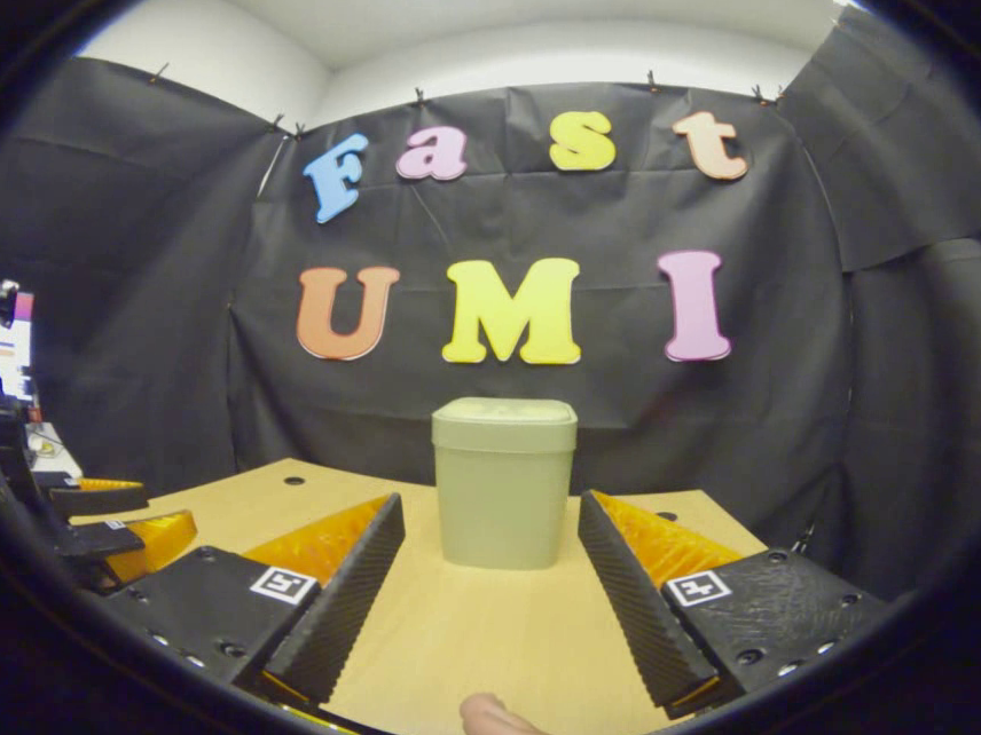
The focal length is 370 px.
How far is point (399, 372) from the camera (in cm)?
91.2
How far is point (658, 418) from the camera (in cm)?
78.3
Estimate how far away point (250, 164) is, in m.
0.924
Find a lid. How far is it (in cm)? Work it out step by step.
Position in the image: (501, 426)
Opposite edges: (432, 424), (575, 424)
Size in the image = 575 - 432 = 143 px
Physical size ≈ 19.0 cm
Distance = focal length · physical size / size in the image = 370 · 19.0 / 143 = 49.2 cm
